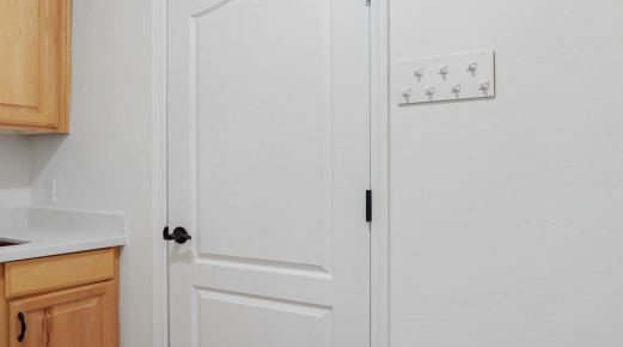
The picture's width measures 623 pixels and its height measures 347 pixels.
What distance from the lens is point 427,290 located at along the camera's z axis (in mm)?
1543

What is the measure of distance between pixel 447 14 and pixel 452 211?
0.60 meters

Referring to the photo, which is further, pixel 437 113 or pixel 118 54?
pixel 118 54

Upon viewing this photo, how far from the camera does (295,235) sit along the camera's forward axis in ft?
5.92

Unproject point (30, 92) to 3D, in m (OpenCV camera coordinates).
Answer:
(-1.29, -0.37, 2.36)

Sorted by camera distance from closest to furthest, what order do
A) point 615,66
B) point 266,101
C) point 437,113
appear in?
point 615,66 → point 437,113 → point 266,101

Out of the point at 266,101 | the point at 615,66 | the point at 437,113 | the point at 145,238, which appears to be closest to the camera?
the point at 615,66

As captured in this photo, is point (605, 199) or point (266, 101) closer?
point (605, 199)

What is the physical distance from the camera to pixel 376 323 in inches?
64.0

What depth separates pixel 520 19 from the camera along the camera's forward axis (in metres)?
1.40

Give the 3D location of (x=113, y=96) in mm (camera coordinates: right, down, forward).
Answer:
(-905, -351, 2325)

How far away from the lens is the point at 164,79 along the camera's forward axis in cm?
215

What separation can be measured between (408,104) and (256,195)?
675 millimetres

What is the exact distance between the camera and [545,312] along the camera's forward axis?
1.36 m

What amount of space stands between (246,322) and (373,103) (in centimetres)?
96

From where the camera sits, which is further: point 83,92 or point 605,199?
point 83,92

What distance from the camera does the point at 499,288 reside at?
1428 mm

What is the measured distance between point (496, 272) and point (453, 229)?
0.17m

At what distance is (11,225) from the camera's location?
8.61ft

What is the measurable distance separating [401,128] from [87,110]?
1596 mm

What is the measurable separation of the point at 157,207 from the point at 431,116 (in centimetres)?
124

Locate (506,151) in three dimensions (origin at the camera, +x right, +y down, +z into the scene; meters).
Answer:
(0.56, -0.06, 1.42)

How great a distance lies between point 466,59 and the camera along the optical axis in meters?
1.47
